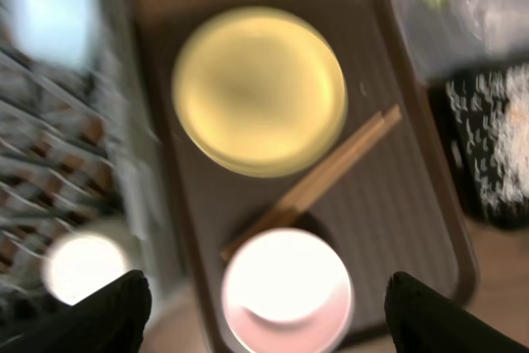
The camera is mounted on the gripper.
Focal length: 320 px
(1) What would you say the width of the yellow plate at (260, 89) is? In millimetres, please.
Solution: Somewhere near 204 millimetres.
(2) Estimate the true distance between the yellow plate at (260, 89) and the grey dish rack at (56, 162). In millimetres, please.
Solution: Approximately 231 millimetres.
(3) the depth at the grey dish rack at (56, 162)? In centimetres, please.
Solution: It's 32.9 centimetres away.
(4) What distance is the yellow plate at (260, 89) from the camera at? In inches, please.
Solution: 14.3 inches, roughly.
